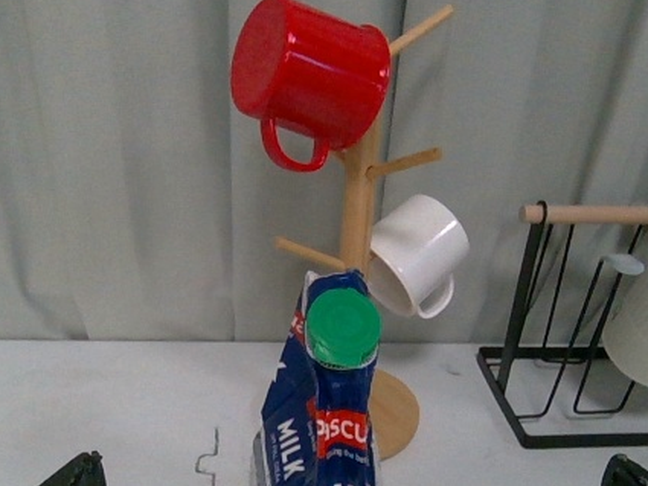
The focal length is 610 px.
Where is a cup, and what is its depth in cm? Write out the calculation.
Location: (308, 73)
Edges: (278, 165), (329, 15)
Apparent span = √((329 − 278)² + (165 − 15)²) = 158 px
Real span ≈ 8.4 cm
Depth = focal length × real span ÷ apparent span = 610 × 8.4 ÷ 158 = 32.4 cm
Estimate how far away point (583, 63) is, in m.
0.454
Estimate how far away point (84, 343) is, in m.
0.608
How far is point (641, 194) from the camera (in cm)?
51.0
